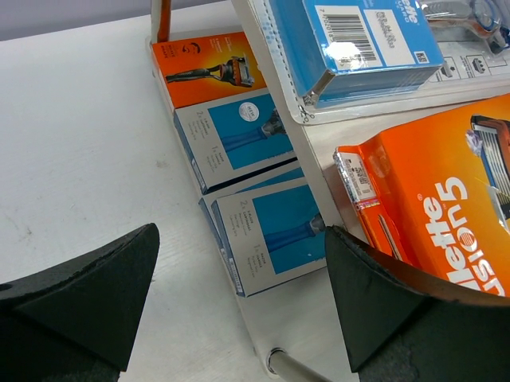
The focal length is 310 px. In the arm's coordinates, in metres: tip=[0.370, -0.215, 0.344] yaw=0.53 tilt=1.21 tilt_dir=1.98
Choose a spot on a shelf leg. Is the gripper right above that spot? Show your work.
Shelf leg: at (282, 365)
Spot straight below the gripper: (185, 270)
Gap right in the picture ≈ 0.108 m
Gap up in the picture ≈ -0.108 m
Picture right, in the arm's axes = (cos(yaw), sin(yaw)) = (cos(0.53), sin(0.53)) = (0.863, 0.506)
Picture up, in the arm's axes = (-sin(yaw), cos(yaw)) = (-0.506, 0.863)
Move = gap right × picture right + gap up × picture up = 0.108 × (0.863, 0.506) + (-0.108) × (-0.506, 0.863) = (0.148, -0.039) m
New position = tip + move = (0.370, -0.215) + (0.148, -0.039) = (0.518, -0.254) m
Distance to move = √(0.148² + (-0.039)²) = 0.153 m
Lined up (within 0.02 m)? 0.153 ≥ 0.02, so no
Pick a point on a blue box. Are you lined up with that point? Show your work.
Blue box: at (353, 49)
Spot straight below the gripper: (185, 270)
Gap right in the picture ≈ 0.038 m
Gap up in the picture ≈ 0.076 m
Picture right, in the arm's axes = (cos(yaw), sin(yaw)) = (cos(0.53), sin(0.53)) = (0.863, 0.506)
Picture up, in the arm's axes = (-sin(yaw), cos(yaw)) = (-0.506, 0.863)
Move = gap right × picture right + gap up × picture up = 0.038 × (0.863, 0.506) + 0.076 × (-0.506, 0.863) = (-0.006, 0.085) m
New position = tip + move = (0.370, -0.215) + (-0.006, 0.085) = (0.364, -0.130) m
Distance to move = √((-0.006)² + 0.085²) = 0.085 m
Lined up (within 0.02 m)? 0.085 ≥ 0.02, so no
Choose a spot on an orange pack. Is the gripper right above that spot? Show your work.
Orange pack: at (204, 69)
Spot straight below the gripper: (185, 270)
Gap right in the picture ≈ -0.003 m
Gap up in the picture ≈ 0.267 m
Picture right, in the arm's axes = (cos(yaw), sin(yaw)) = (cos(0.53), sin(0.53)) = (0.863, 0.506)
Picture up, in the arm's axes = (-sin(yaw), cos(yaw)) = (-0.506, 0.863)
Move = gap right × picture right + gap up × picture up = -0.003 × (0.863, 0.506) + 0.267 × (-0.506, 0.863) = (-0.138, 0.229) m
New position = tip + move = (0.370, -0.215) + (-0.138, 0.229) = (0.232, 0.014) m
Distance to move = √((-0.138)² + 0.229²) = 0.267 m
Lined up (within 0.02 m)? 0.267 ≥ 0.02, so no
